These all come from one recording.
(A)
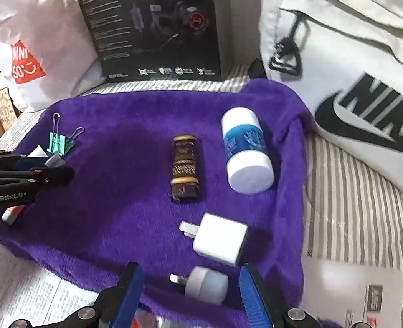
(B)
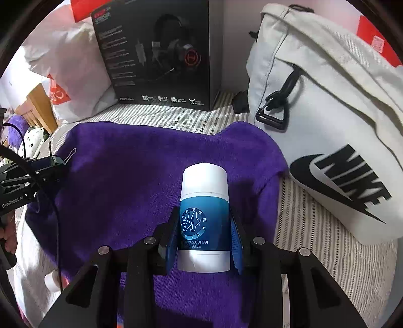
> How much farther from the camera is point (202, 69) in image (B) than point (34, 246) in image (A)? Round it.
0.05 metres
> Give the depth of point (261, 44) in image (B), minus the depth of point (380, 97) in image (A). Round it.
-0.04 metres
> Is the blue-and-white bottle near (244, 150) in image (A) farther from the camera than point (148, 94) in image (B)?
no
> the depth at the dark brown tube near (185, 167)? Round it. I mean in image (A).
approx. 0.21 metres
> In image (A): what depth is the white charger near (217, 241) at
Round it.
approx. 0.14 metres
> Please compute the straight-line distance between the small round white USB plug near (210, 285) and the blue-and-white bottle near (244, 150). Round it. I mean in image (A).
approx. 0.10 metres
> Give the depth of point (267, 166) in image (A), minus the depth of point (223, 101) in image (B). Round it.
-0.10 metres
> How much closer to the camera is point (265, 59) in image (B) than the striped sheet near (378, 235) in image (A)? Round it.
0.04 metres
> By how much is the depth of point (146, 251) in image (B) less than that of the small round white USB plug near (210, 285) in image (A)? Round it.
0.06 metres
